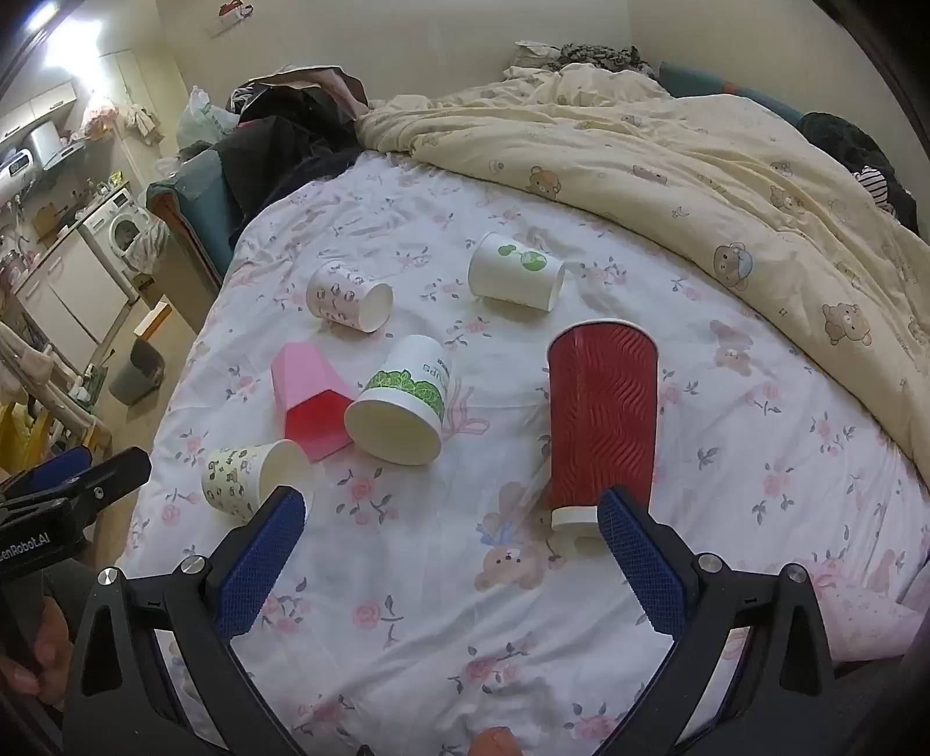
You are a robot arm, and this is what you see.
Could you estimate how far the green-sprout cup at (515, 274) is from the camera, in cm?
31.7 centimetres
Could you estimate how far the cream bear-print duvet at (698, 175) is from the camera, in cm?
36.7 centimetres
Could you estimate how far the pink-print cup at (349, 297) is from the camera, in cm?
32.8 centimetres
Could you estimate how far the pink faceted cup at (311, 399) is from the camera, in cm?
24.1 centimetres
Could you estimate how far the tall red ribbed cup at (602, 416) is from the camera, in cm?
19.8 centimetres
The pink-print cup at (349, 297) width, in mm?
54 millimetres
